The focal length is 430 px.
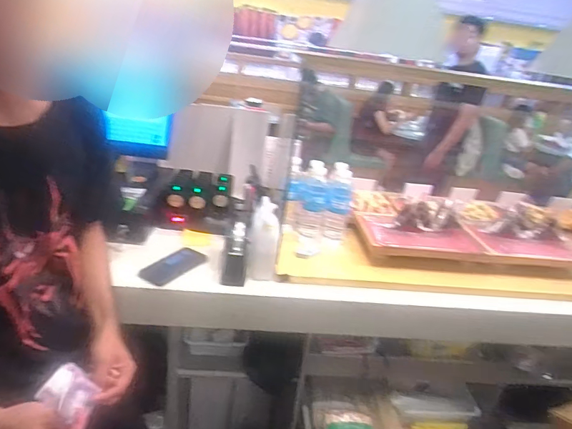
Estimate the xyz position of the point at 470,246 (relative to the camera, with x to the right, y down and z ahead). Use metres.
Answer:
(0.506, 0.087, 1.185)

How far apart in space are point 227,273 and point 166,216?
314mm

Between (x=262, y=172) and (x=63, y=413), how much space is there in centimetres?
99.0

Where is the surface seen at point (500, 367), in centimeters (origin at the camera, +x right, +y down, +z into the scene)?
(58.8, 41.8, 118.0)

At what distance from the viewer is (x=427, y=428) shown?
50.26 inches

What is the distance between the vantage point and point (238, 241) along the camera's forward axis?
3.415 feet

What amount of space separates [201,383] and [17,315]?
1.021m

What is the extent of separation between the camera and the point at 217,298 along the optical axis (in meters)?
1.129

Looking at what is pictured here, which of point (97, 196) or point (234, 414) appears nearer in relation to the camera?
point (97, 196)

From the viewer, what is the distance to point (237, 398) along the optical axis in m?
1.554

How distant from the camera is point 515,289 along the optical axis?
110.7 centimetres

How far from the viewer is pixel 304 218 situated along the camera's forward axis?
48.36 inches

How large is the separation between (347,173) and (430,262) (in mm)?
327

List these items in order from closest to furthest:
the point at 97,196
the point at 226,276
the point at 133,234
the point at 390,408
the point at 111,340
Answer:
the point at 111,340
the point at 97,196
the point at 226,276
the point at 133,234
the point at 390,408

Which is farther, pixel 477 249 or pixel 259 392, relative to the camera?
pixel 259 392

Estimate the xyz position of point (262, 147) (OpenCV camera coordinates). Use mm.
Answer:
(-80, -231, 1493)

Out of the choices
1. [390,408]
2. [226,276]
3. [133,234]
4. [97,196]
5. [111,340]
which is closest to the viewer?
[111,340]

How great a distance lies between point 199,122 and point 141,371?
2.648 feet

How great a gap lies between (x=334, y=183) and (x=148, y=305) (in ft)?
1.967

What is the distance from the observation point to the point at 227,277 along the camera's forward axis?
99.7 centimetres

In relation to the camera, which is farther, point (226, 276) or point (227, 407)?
point (227, 407)

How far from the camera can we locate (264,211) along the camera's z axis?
1.004 metres

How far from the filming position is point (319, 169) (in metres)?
1.172
